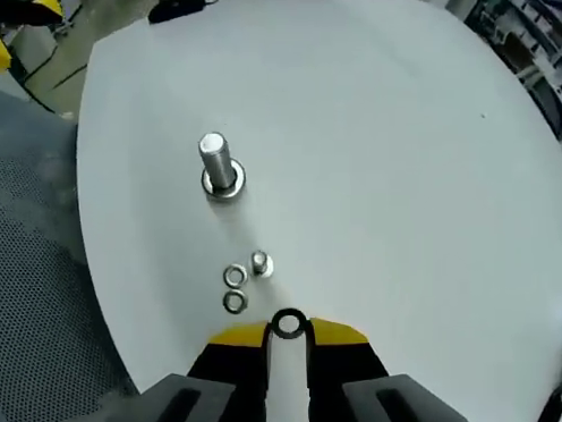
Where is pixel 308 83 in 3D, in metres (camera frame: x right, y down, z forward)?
(0.033, -0.149, 0.253)

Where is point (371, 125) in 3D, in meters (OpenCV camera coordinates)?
(0.099, -0.094, 0.240)

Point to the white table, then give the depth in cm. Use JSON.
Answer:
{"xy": [397, 136], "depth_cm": 23.9}

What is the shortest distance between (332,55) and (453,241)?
280mm

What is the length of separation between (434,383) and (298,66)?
393 millimetres

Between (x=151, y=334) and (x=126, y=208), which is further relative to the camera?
(x=126, y=208)

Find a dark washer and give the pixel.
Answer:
[289,325]

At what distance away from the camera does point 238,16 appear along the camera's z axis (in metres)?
0.30

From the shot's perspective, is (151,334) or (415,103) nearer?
(151,334)

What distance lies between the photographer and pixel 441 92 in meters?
0.28

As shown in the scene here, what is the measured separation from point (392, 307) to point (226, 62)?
0.33 meters

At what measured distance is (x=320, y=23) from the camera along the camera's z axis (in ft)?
1.02

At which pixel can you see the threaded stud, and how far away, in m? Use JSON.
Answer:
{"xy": [215, 161], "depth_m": 0.147}

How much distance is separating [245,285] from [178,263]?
58 millimetres

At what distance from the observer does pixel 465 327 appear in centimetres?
17.8

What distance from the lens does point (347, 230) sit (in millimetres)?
200

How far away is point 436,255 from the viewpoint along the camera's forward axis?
0.20 meters

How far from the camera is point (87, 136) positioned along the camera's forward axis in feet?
0.70

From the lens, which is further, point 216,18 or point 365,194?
point 216,18

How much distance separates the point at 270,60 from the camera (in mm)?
262
